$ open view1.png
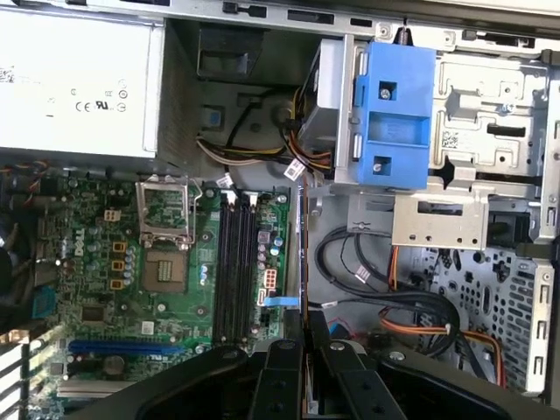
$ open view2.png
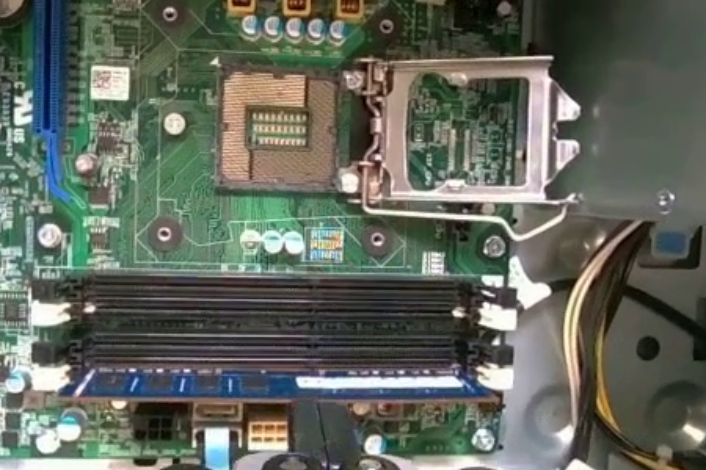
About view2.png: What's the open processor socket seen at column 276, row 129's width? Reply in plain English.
Somewhere near 0.040 m.
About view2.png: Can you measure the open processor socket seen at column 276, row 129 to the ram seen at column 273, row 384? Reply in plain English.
approx 0.087 m
